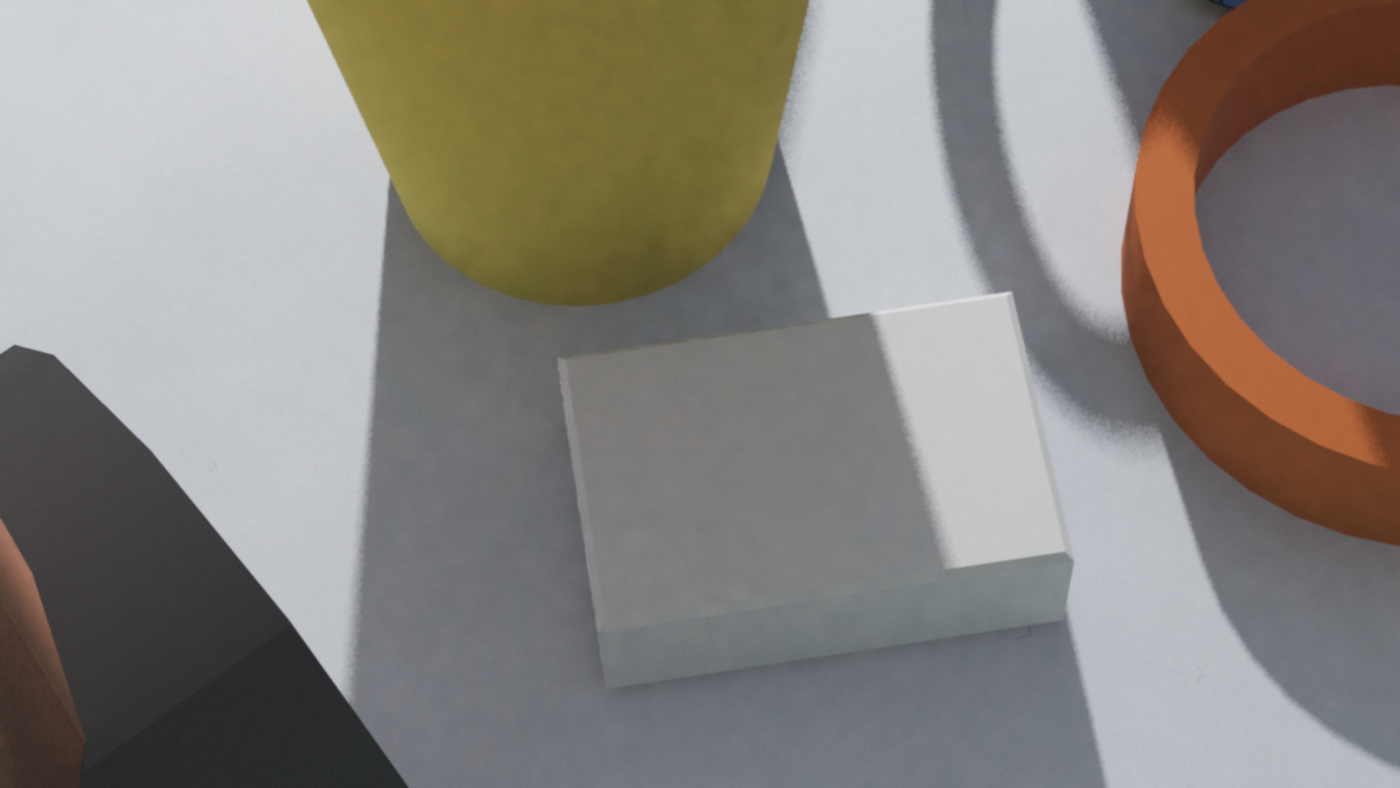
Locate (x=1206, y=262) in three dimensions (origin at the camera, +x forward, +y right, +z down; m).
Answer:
(0.476, 0.077, -0.020)

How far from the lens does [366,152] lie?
0.518 m

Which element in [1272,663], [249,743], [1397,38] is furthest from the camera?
[1397,38]

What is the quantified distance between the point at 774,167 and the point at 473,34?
10.7 centimetres

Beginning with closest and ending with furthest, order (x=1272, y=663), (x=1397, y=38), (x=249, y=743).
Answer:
(x=249, y=743), (x=1272, y=663), (x=1397, y=38)

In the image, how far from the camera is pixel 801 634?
1.521ft

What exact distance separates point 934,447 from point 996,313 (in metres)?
0.025

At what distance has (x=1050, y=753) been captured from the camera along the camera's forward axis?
0.465 meters

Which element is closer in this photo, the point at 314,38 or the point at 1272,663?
the point at 1272,663

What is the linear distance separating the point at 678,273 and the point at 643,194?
0.036m

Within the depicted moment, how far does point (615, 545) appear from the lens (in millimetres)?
457

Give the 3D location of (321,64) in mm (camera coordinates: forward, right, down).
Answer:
(527, -64, -55)

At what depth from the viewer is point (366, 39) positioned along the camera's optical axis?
17.11 inches

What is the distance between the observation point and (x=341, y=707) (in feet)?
0.869

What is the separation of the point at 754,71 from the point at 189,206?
4.36 inches

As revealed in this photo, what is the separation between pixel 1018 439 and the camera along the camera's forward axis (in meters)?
0.464

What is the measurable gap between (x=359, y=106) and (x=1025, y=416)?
4.35 inches

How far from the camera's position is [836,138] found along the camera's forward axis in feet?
1.697

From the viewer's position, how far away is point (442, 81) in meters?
0.434

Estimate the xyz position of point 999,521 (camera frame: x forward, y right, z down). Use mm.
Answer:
(457, 44, 19)

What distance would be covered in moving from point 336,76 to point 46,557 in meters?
0.266

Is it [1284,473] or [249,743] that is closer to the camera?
[249,743]
